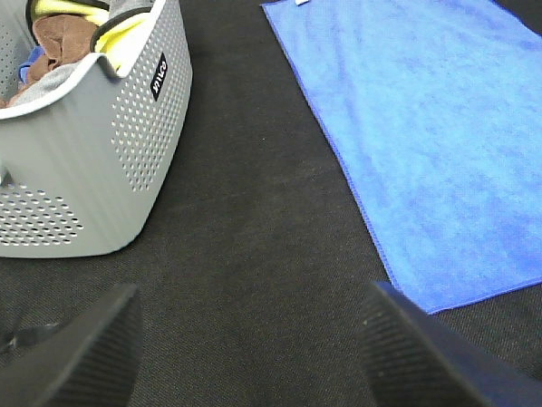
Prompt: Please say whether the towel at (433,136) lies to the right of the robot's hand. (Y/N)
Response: Y

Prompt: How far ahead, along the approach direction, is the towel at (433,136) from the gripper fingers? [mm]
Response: 388mm

